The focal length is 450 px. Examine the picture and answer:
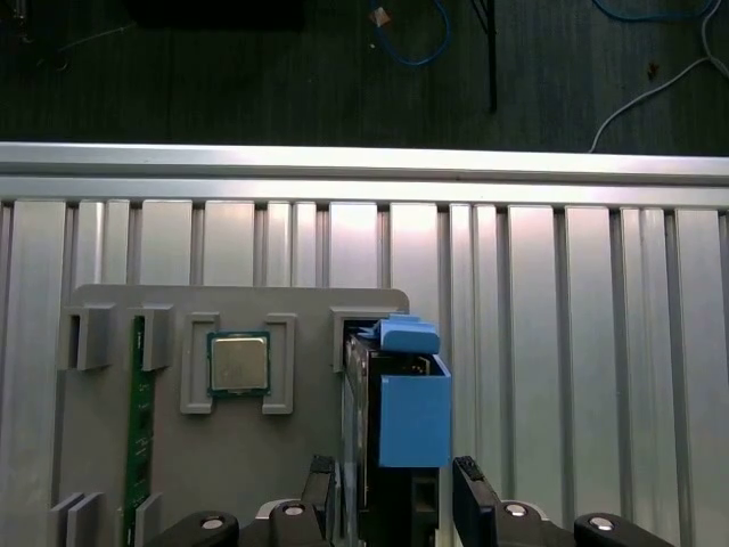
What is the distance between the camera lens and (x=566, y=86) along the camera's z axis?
3.867 ft

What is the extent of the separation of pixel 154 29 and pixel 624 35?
1233 millimetres

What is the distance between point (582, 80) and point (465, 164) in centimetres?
111.7

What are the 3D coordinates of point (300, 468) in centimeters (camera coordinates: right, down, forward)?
(-3.9, 11.5, 27.1)

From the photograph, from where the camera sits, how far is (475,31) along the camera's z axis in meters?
1.171

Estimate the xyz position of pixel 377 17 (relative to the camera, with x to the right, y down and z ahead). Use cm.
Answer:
(3.3, -67.4, 115.5)

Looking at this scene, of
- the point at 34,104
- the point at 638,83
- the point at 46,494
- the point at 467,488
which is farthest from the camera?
the point at 638,83

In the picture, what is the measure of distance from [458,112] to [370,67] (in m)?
0.250

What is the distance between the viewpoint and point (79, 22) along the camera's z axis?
1.102 metres

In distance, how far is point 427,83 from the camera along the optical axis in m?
1.149

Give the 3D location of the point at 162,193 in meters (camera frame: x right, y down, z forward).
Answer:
(-0.129, -0.054, 0.285)

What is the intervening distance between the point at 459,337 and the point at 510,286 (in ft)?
0.158

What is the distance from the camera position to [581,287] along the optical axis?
0.300 metres

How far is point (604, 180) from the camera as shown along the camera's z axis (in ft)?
1.019

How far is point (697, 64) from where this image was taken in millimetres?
1215

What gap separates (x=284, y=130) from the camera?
3.644 ft

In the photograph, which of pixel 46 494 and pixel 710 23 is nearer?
pixel 46 494

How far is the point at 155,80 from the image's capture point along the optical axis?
1.103 metres

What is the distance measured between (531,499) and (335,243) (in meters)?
0.207

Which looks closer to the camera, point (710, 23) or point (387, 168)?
point (387, 168)

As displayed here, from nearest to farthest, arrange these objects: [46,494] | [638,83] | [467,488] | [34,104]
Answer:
[467,488], [46,494], [34,104], [638,83]

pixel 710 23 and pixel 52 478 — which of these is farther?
pixel 710 23

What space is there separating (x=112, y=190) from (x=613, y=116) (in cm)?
127.1
